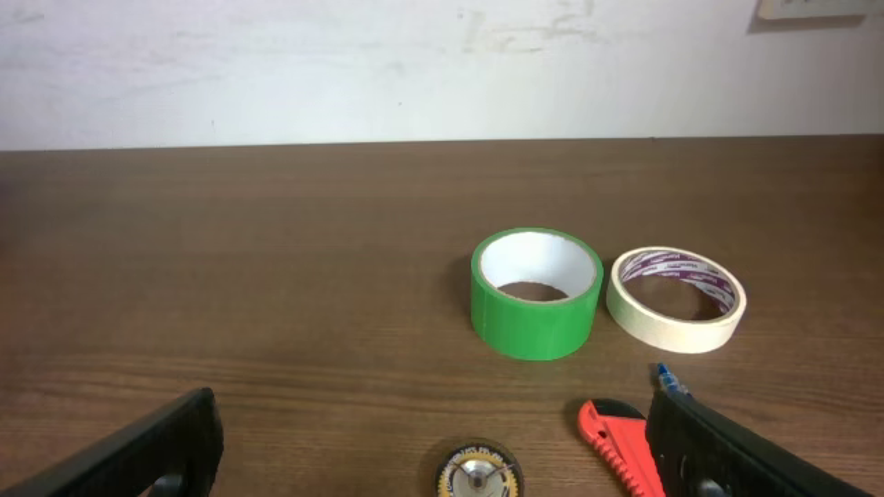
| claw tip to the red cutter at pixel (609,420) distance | 0.19 metres. |
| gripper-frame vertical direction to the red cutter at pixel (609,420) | Down. |
